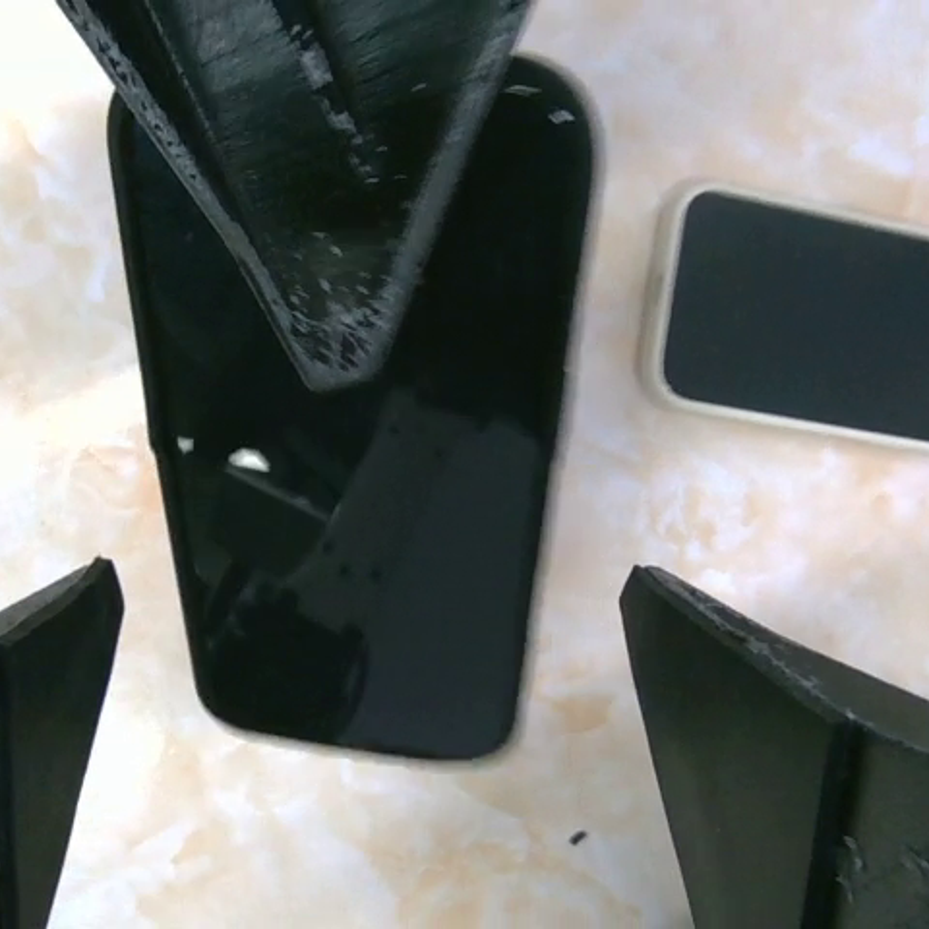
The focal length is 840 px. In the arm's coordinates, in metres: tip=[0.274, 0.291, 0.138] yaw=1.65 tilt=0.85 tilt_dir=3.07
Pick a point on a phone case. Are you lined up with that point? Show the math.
Phone case: at (446, 542)
Spot straight below the gripper: (361, 573)
Offset right in the picture: about 0.015 m
Offset up in the picture: about 0.006 m
Picture right, in the arm's axes = (cos(yaw), sin(yaw)) = (cos(1.65), sin(1.65)) = (-0.079, 0.997)
Picture up, in the arm's axes = (-sin(yaw), cos(yaw)) = (-0.997, -0.079)
Move = offset right * picture right + offset up * picture up = 0.015 * (-0.079, 0.997) + 0.006 * (-0.997, -0.079) = (-0.007, 0.014) m
New position = tip + move = (0.274, 0.291) + (-0.007, 0.014) = (0.267, 0.305) m
Distance to move = sqrt((-0.007)^2 + 0.014^2) = 0.016 m
Lined up (within 0.02 m)? 0.016 < 0.02, so yes
